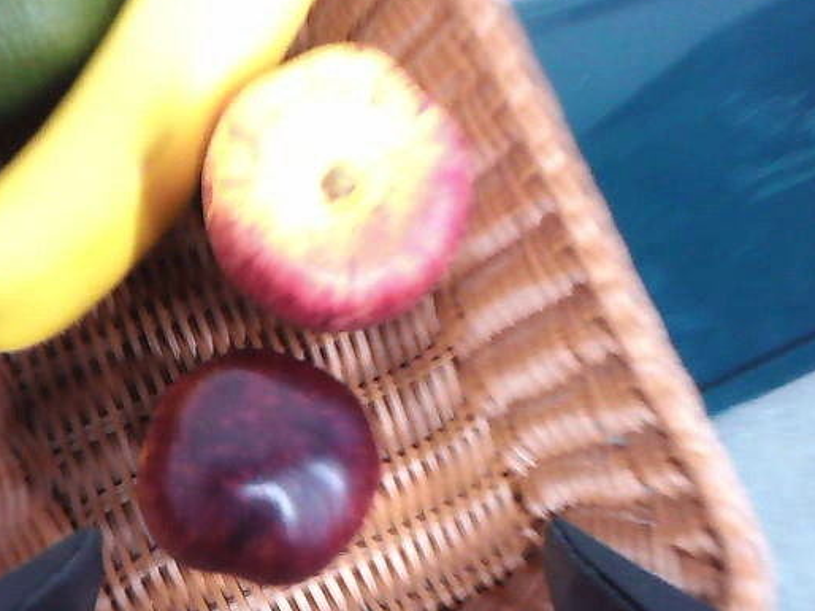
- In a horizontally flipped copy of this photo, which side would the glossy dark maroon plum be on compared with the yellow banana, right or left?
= left
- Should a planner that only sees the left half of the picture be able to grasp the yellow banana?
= yes
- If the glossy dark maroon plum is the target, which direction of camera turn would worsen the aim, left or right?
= right
